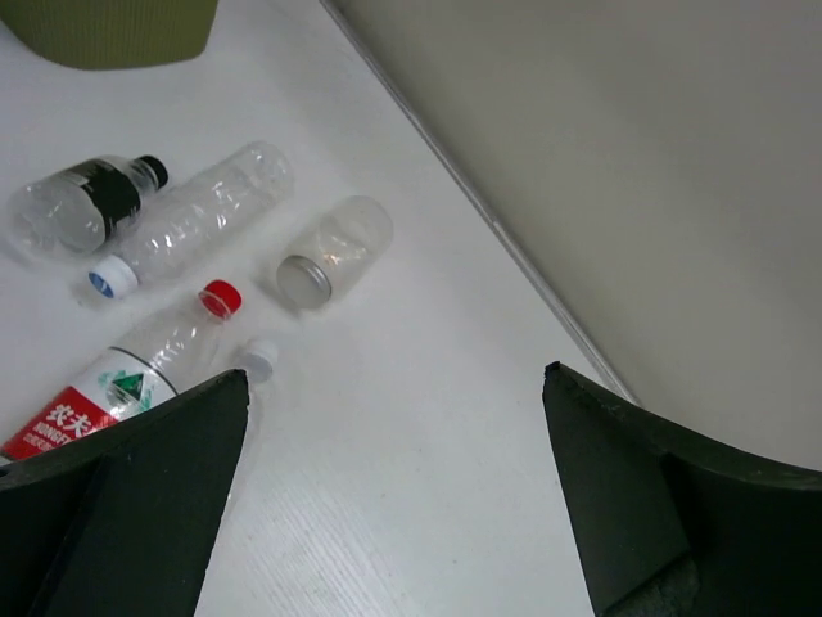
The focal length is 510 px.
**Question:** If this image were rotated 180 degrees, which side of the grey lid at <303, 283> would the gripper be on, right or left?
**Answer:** Left.

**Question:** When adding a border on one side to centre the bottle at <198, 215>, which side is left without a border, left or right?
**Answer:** Right.

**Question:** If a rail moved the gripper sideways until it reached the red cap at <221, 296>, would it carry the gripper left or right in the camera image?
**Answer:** Left.

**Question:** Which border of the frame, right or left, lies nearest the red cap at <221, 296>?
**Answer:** Left.

